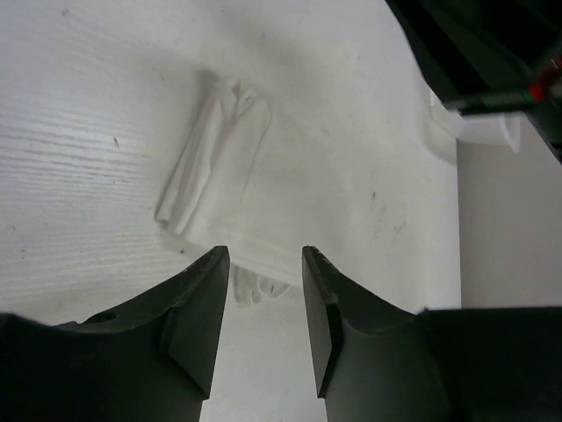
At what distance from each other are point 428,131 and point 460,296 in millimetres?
340

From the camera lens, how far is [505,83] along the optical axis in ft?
0.523

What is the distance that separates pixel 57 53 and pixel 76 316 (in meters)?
0.128

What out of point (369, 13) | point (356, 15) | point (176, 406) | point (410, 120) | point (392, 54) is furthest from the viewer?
point (410, 120)

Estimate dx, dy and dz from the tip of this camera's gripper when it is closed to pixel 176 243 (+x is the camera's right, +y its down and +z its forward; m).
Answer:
(-0.054, 0.000, 0.058)

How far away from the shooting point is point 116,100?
0.601 ft

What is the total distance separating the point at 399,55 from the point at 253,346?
0.445m

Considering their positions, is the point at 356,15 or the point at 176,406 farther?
the point at 356,15

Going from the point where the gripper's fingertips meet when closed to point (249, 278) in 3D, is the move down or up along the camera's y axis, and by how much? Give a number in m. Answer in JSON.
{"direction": "down", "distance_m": 0.029}

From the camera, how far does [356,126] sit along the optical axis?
379mm

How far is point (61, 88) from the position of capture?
0.536 feet

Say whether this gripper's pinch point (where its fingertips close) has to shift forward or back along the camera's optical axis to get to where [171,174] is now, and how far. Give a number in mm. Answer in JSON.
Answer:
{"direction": "forward", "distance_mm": 57}

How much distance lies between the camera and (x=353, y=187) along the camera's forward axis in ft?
1.216

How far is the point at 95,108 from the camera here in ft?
0.574

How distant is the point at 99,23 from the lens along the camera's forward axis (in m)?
0.178

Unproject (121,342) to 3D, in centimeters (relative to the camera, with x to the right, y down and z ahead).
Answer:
(-2.2, 1.8, 4.9)

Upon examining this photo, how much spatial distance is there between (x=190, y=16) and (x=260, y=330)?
223 millimetres

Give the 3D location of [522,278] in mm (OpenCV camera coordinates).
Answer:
(481, 121, 655)

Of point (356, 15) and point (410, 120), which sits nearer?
point (356, 15)

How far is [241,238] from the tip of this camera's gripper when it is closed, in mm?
99

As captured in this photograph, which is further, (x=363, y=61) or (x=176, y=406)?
(x=363, y=61)

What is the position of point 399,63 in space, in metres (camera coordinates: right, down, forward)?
(0.177, -0.215, 0.482)

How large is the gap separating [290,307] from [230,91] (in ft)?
0.575

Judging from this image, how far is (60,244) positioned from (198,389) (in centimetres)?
11.1

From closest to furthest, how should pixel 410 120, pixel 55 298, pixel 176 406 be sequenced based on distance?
pixel 176 406, pixel 55 298, pixel 410 120

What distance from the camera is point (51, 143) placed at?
16.0 centimetres

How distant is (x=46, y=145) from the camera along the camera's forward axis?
6.24 inches
